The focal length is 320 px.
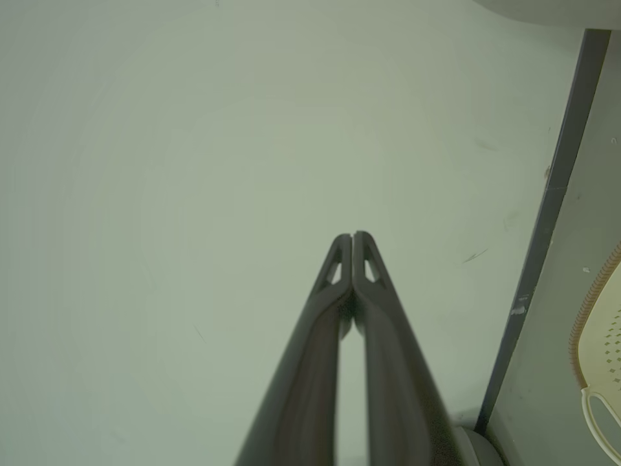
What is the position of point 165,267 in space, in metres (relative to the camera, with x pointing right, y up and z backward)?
(-0.278, -0.067, -0.645)

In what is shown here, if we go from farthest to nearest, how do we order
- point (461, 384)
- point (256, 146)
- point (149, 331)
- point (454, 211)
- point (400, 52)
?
point (461, 384) → point (149, 331) → point (454, 211) → point (256, 146) → point (400, 52)

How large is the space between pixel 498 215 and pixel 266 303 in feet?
1.701

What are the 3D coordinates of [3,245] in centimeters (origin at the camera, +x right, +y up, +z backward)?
(-53.3, -2.2, -58.2)

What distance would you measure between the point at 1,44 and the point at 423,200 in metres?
0.658

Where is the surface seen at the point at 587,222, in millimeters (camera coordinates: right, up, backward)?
(499, 18, -539)

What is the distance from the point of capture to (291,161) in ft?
1.769

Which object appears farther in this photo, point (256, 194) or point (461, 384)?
point (461, 384)

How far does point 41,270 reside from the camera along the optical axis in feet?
2.035

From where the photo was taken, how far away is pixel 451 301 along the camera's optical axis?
75.3 centimetres

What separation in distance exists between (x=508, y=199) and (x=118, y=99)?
26.68 inches

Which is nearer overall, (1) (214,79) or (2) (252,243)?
(1) (214,79)

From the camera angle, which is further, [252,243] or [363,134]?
[252,243]

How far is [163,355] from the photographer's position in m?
0.787

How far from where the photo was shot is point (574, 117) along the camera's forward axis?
50.4 cm

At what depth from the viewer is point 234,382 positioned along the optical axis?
87.2 cm

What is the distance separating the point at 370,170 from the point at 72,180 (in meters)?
0.481

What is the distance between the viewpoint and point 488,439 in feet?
3.605

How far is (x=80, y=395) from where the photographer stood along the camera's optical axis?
85.3cm

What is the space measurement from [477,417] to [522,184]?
3.088 ft

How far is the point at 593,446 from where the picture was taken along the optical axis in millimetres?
583

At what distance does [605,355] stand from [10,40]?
2.950 feet

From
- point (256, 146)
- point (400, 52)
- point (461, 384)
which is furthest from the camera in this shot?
point (461, 384)
